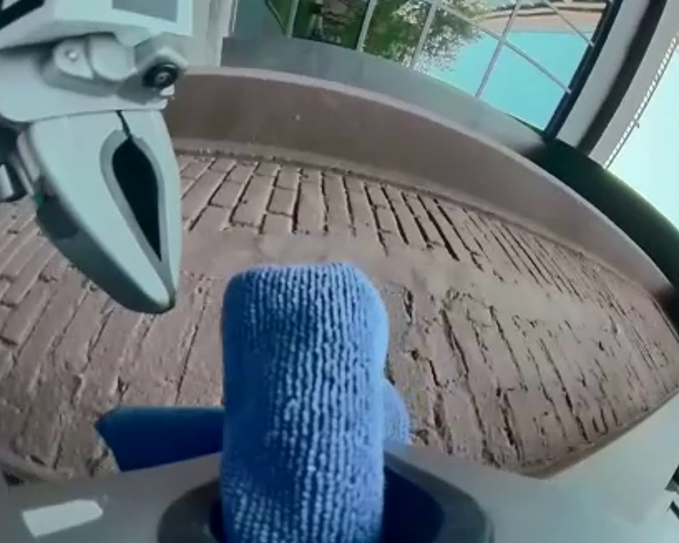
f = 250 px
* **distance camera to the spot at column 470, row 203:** 866 mm.
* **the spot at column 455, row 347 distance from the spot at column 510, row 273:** 389 mm.
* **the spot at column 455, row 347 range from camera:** 376 mm.
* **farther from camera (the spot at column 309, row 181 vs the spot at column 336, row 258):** The spot at column 309, row 181.
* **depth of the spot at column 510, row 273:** 620 mm.
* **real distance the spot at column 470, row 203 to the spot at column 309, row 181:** 584 mm.
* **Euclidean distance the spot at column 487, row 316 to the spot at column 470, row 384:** 178 mm.
